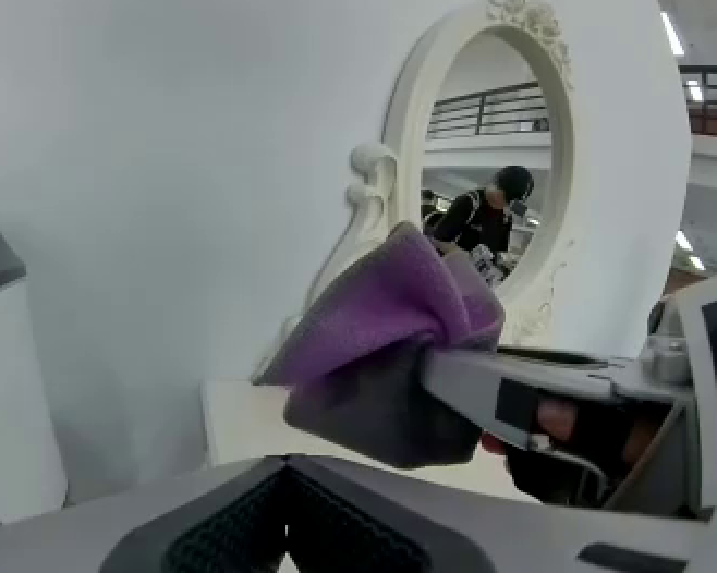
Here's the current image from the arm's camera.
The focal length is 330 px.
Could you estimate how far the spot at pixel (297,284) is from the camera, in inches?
Close to 20.3 inches.

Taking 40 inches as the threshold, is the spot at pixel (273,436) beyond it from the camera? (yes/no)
no

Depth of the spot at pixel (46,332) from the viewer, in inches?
13.0 inches.

